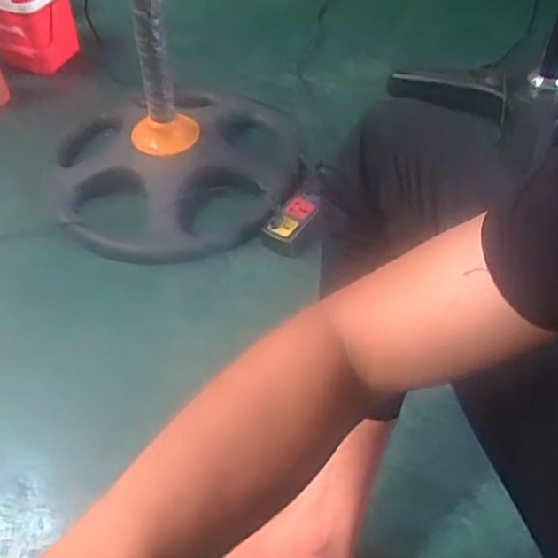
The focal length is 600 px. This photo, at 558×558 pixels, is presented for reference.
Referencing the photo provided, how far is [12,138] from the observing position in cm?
142.6

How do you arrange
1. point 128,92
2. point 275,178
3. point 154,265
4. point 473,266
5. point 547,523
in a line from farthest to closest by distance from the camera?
point 128,92 → point 275,178 → point 154,265 → point 547,523 → point 473,266

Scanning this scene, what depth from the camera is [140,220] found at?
1.070 metres

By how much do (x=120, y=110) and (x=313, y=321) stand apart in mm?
1067

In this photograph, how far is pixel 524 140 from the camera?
1.149 m

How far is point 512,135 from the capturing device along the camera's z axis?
1155mm

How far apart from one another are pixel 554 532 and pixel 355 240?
2.334ft

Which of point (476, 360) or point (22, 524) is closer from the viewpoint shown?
point (476, 360)

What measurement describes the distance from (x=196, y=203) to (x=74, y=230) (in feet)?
0.729

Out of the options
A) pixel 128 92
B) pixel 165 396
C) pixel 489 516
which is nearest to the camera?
pixel 489 516

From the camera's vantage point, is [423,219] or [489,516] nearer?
[489,516]

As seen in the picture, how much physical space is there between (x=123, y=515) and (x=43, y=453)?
2.020ft

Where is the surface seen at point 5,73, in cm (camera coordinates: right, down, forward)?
(-62.4, -46.8, 136.2)

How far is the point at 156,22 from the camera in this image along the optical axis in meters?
0.925

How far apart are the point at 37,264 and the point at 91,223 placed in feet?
0.384

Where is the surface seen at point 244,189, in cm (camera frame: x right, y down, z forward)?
(-6.4, -17.0, 112.5)

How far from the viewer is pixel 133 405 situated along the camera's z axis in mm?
888

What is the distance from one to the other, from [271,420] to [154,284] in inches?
28.99

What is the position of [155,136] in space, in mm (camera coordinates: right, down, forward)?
(-225, -259, 1085)

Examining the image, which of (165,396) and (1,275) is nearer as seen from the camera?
(165,396)

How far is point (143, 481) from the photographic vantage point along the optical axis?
11.23 inches

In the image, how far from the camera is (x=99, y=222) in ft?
3.511

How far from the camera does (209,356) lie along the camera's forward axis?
96.6cm
